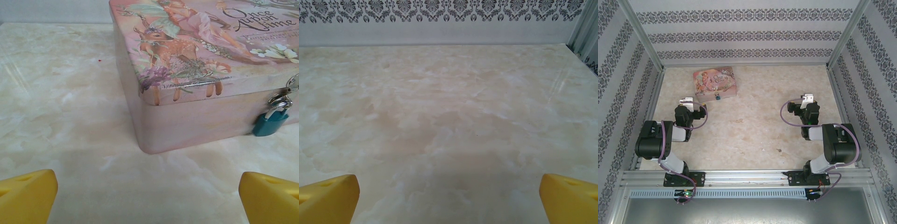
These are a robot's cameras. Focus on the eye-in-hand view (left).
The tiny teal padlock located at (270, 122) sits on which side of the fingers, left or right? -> Going by the photo, right.
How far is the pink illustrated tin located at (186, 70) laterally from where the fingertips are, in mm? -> That's 27 millimeters right.
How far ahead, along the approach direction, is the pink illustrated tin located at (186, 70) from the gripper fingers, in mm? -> Around 58 millimeters to go.
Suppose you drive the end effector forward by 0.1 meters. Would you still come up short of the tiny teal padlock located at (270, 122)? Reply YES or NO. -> NO
